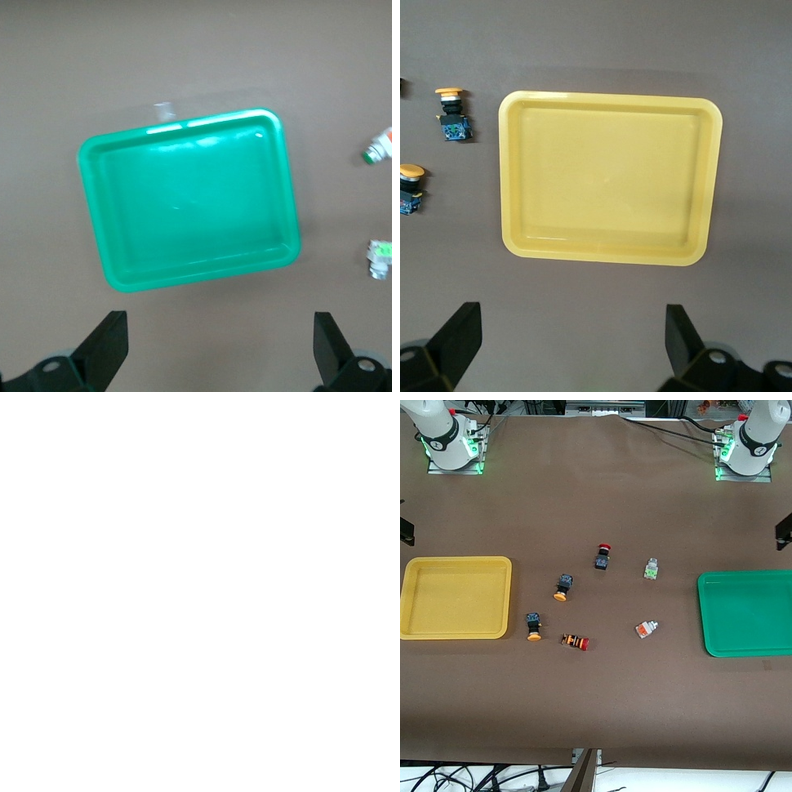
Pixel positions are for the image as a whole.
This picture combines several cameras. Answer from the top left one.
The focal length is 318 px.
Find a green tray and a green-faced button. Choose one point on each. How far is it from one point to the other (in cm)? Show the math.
Green tray: at (186, 196), depth: about 54.0 cm
Green-faced button: at (381, 256), depth: about 53.5 cm
Difference in the image plane: about 34.7 cm
Depth difference = 54.0 - 53.5 = 0.5 cm
Total distance = sqrt(difference in the image plane^2 + depth difference^2) = sqrt(34.7^2 + 0.5^2) = 34.7 cm
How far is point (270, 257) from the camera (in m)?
0.53
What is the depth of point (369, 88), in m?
0.52
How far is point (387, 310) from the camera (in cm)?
57.5
